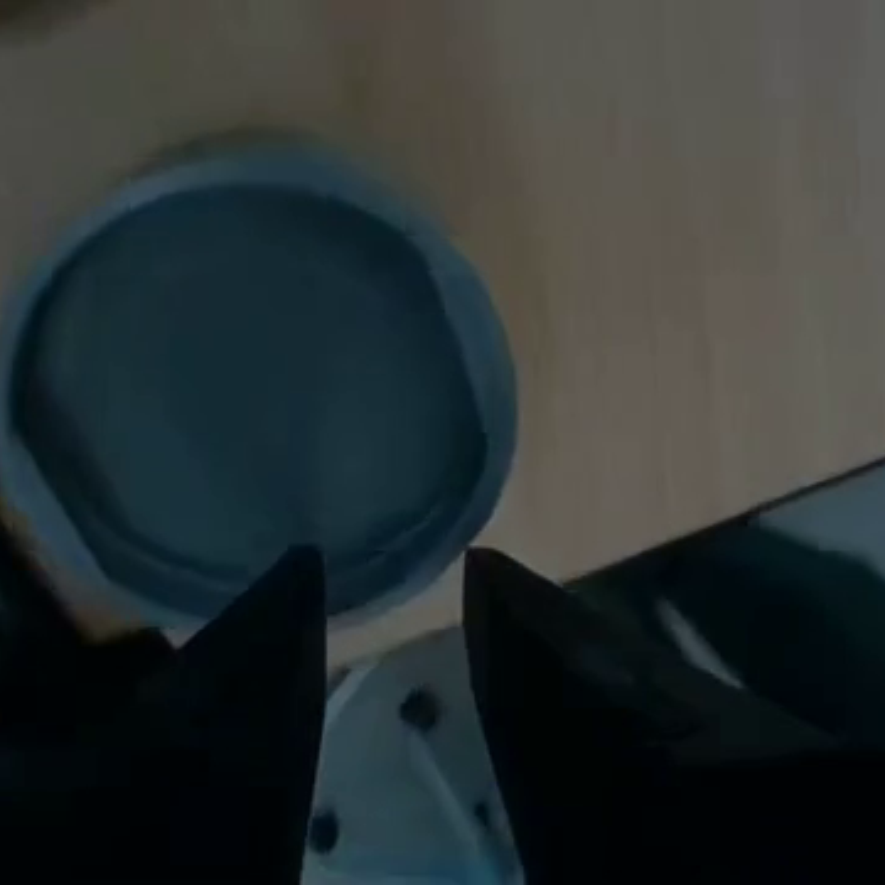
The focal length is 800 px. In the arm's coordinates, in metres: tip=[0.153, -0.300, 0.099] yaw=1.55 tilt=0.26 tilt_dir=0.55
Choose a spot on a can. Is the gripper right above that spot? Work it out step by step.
Can: pixel (256, 397)
Spot straight below the gripper: (352, 423)
Offset right in the image ≈ -0.017 m
Offset up in the image ≈ 0.005 m
Image right, in the arm's axes = (cos(yaw), sin(yaw)) = (cos(1.55), sin(1.55)) = (0.021, 1.000)
Image up, in the arm's axes = (-sin(yaw), cos(yaw)) = (-1.000, 0.021)
Move = offset right × image right + offset up × image up = -0.017 × (0.021, 1.000) + 0.005 × (-1.000, 0.021) = (-0.005, -0.017) m
Target = tip + move = (0.153, -0.300) + (-0.005, -0.017) = (0.148, -0.317) m
Length of the move = √((-0.005)² + (-0.017)²) = 0.018 m
Lined up (within 0.02 m)? 0.018 < 0.02, so yes
